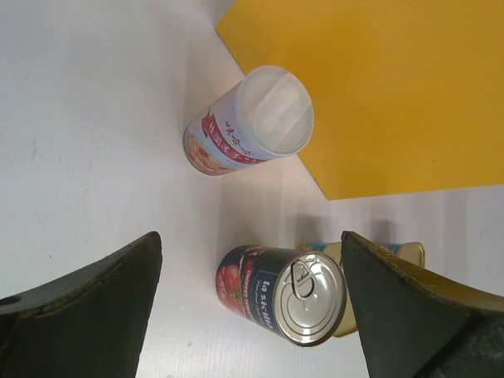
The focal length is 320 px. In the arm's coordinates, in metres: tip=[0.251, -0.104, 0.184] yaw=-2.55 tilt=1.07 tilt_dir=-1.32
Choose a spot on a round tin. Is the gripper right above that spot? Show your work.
Round tin: pixel (290, 294)
Where the gripper would land: (156, 236)
Gap right in the image ≈ 0.077 m
Gap up in the image ≈ -0.045 m
Image right, in the arm's axes = (cos(yaw), sin(yaw)) = (cos(-2.55), sin(-2.55)) = (-0.830, -0.558)
Image up, in the arm's axes = (-sin(yaw), cos(yaw)) = (0.558, -0.830)
Move = gap right · image right + gap up · image up = 0.077 · (-0.830, -0.558) + (-0.045) · (0.558, -0.830) = (-0.089, -0.006) m
Target = tip + move = (0.251, -0.104) + (-0.089, -0.006) = (0.162, -0.110) m
Length of the move = √((-0.089)² + (-0.006)²) = 0.089 m
Lined up (within 0.02 m)? 0.089 ≥ 0.02, so no
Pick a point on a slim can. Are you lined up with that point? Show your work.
Slim can: pixel (248, 123)
Where the gripper would land: (156, 236)
Gap right in the image ≈ 0.030 m
Gap up in the image ≈ 0.076 m
Image right, in the arm's axes = (cos(yaw), sin(yaw)) = (cos(-2.55), sin(-2.55)) = (-0.830, -0.558)
Image up, in the arm's axes = (-sin(yaw), cos(yaw)) = (0.558, -0.830)
Move = gap right · image right + gap up · image up = 0.030 · (-0.830, -0.558) + 0.076 · (0.558, -0.830) = (0.018, -0.080) m
Target = tip + move = (0.251, -0.104) + (0.018, -0.080) = (0.269, -0.184) m
Length of the move = √(0.018² + (-0.080)²) = 0.082 m
Lined up (within 0.02 m)? 0.082 ≥ 0.02, so no
